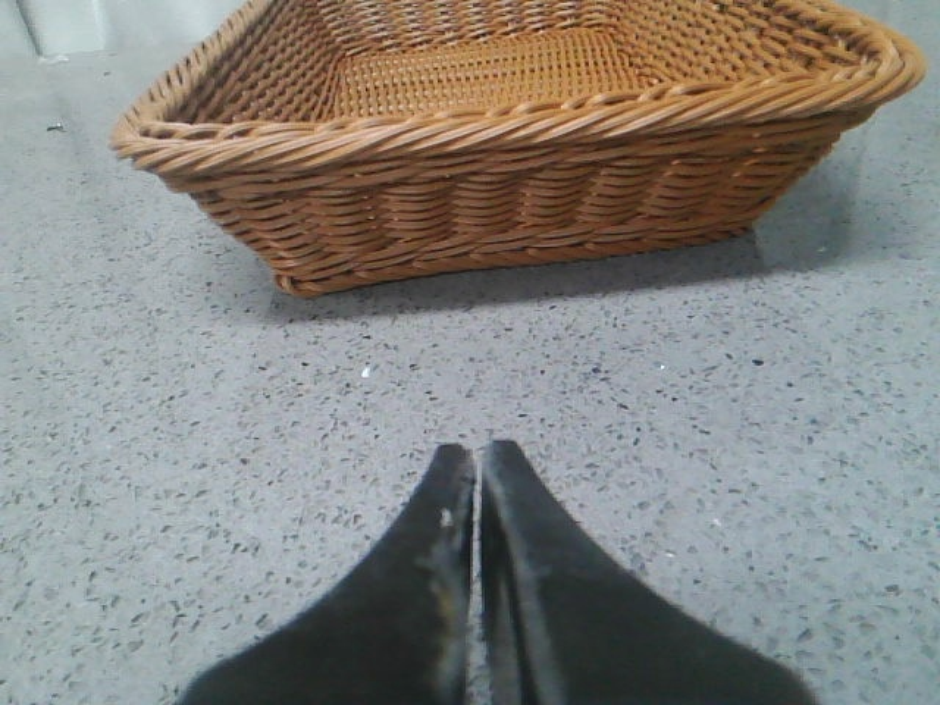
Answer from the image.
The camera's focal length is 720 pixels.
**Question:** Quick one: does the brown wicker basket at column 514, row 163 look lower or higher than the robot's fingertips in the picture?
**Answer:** Higher.

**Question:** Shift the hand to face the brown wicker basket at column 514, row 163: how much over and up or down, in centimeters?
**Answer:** 1.4 centimeters right, 4.2 centimeters up.

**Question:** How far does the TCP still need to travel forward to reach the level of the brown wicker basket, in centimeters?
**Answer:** 11.3 centimeters.

